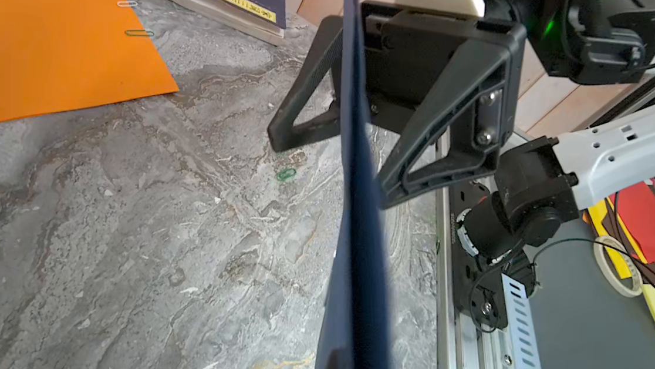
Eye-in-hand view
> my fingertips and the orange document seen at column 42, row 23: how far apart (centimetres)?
approx 42.9 cm
